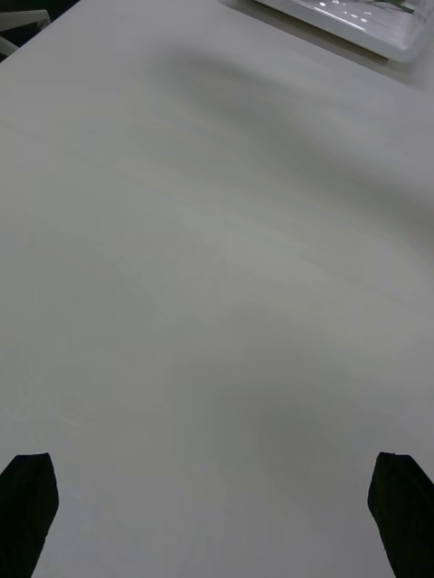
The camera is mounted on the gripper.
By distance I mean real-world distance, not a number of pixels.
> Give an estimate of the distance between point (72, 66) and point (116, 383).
45.5 centimeters
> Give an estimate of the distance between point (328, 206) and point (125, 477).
38.8 centimeters
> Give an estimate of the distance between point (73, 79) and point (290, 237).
37.3 centimeters
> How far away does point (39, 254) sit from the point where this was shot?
37.2 centimeters
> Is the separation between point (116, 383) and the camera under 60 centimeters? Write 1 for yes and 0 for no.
1
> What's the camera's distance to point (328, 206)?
46.4 centimeters
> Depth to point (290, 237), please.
43.3 centimeters
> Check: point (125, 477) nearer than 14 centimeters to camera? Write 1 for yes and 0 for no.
0
